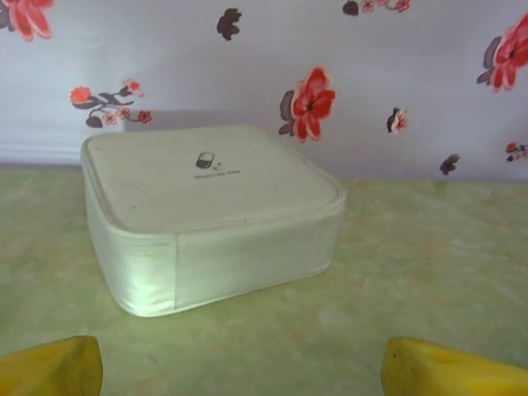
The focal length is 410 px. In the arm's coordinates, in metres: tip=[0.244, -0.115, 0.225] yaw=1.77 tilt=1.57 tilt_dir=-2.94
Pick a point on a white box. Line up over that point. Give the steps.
White box: pixel (206, 217)
Where the gripper would land: below the image
Error right in the image ≈ -0.019 m
Error up in the image ≈ 0.245 m
Image right, in the arm's axes = (cos(yaw), sin(yaw)) = (cos(1.77), sin(1.77)) = (-0.198, 0.980)
Image up, in the arm's axes = (-sin(yaw), cos(yaw)) = (-0.980, -0.198)
Move = error right * image right + error up * image up = -0.019 * (-0.198, 0.980) + 0.245 * (-0.980, -0.198) = (-0.236, -0.067) m
Target = tip + move = (0.244, -0.115) + (-0.236, -0.067) = (0.008, -0.182) m
Length of the move = sqrt((-0.236)^2 + (-0.067)^2) = 0.245 m
Lined up already (within 0.02 m)? 0.245 >= 0.02, so no
